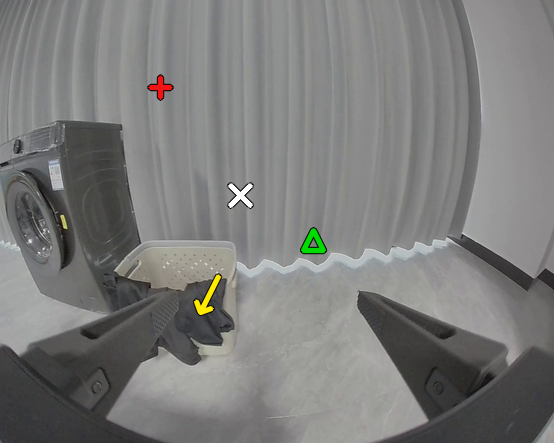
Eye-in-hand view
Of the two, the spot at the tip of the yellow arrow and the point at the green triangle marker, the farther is the point at the green triangle marker.
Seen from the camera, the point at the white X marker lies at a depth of 37.6 inches.
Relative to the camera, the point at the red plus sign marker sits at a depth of 26.2 inches.
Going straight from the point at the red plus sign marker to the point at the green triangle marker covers 44.5 inches.
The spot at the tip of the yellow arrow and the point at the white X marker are 24.5 inches apart.
